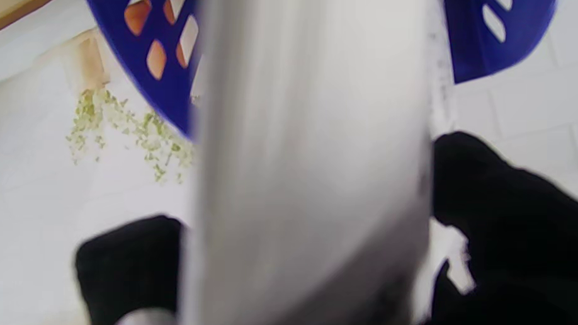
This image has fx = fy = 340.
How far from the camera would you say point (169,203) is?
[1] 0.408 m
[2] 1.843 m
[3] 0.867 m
1
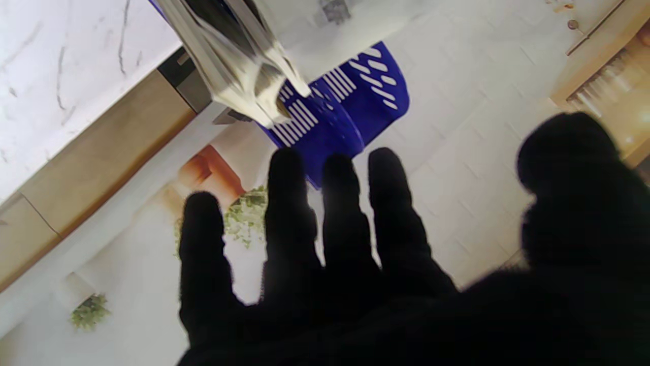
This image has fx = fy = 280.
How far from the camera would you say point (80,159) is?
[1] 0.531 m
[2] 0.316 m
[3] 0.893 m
1
